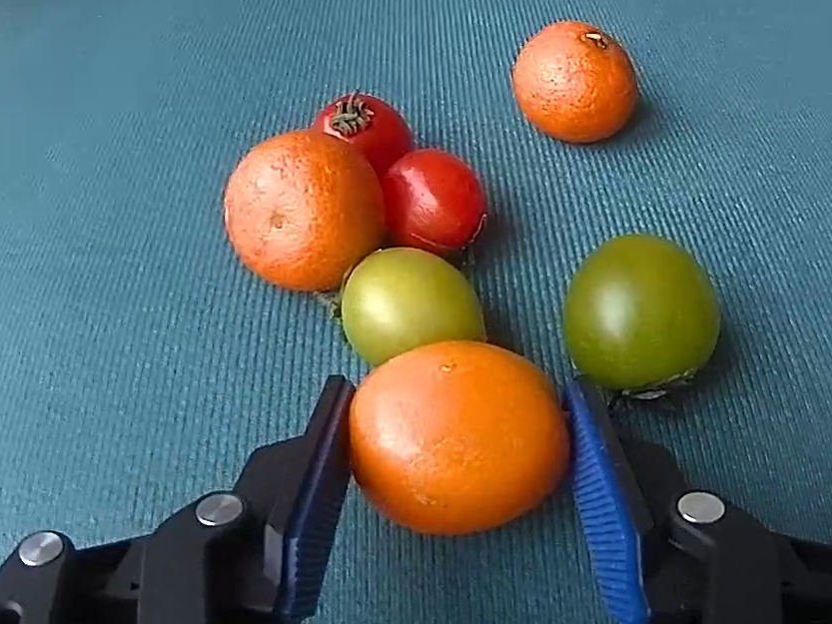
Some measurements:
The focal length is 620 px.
Input: If the big green tomato seen at (x=641, y=317) were turned to face toward the smooth orange fruit seen at (x=458, y=430), which way would it face in the image, left or right?
Output: left
Input: If the smooth orange fruit seen at (x=458, y=430) were pushed directly away from the big green tomato seen at (x=641, y=317), would it move to the right or left in the image?
Output: left
Input: In the OpenGL convention, where the camera looks down the negative z axis, which object has a z value nearer to zero, the big green tomato seen at (x=641, y=317) or the smaller orange seen at (x=574, y=83)?
Output: the big green tomato
